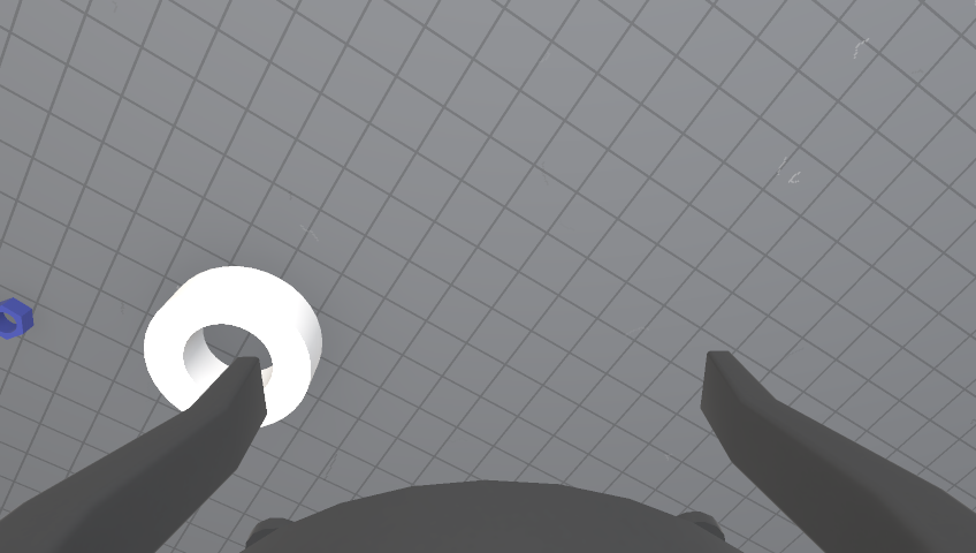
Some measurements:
Prompt: By how much, and which way, is the roll of tape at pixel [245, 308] off to the side of the gripper?
Response: left by 3.2 inches

Prompt: If I'm looking through this camera, how far away is the nut?
Response: 9.7 inches

Prompt: From this vantage point, how far off is the spot at pixel [119, 415]?
Response: 10.8 inches

Prompt: What is the fingertip distance to the spot at pixel [618, 324]?
Response: 5.8 inches

Prompt: What lateral offset do the fingertips have to make up to be aligned with the spot at pixel [119, 415]?
Response: left by 5.9 inches

Prompt: Measure how far the spot at pixel [673, 348] is from the gripper's fingertips.
Response: 6.3 inches

Prompt: What's the sideways correction so the jaws line up with the nut?
Response: left by 6.7 inches

